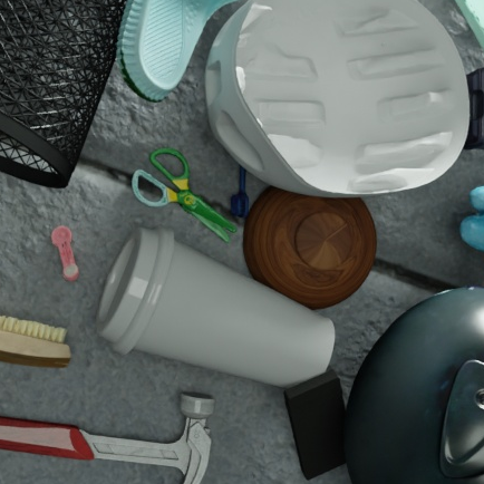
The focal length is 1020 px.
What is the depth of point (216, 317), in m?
0.965
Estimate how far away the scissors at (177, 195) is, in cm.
108.6
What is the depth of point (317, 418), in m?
1.038
